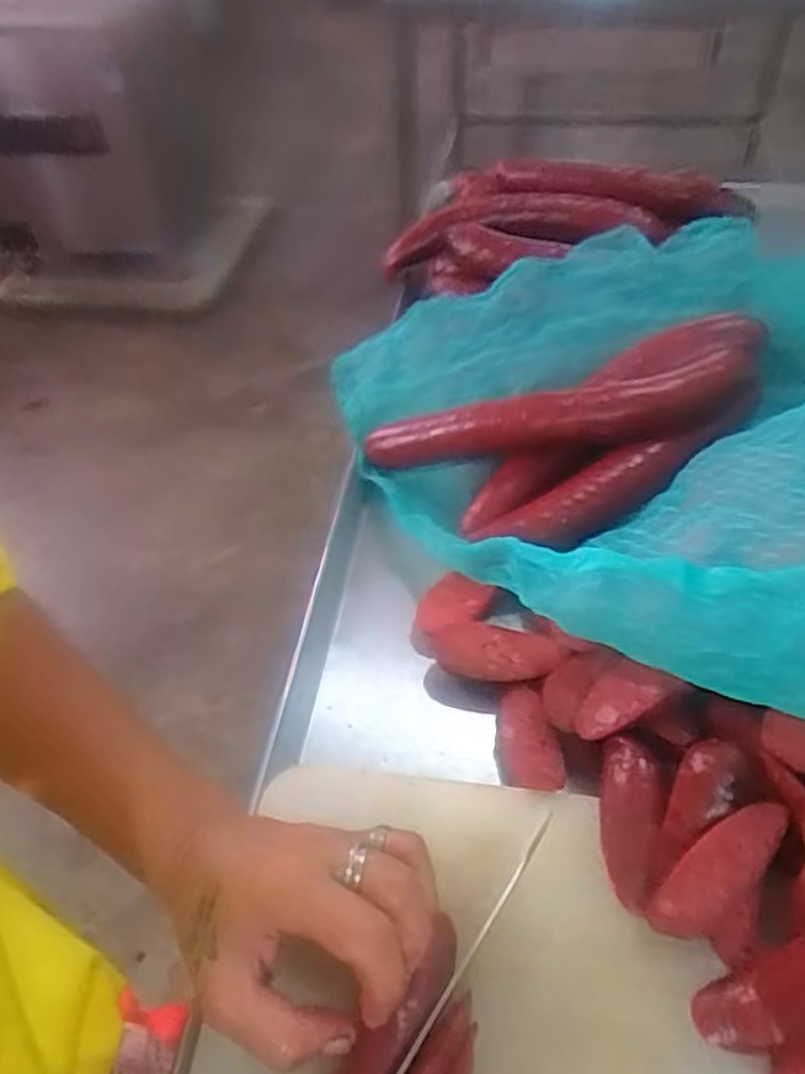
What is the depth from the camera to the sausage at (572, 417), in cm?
55.3
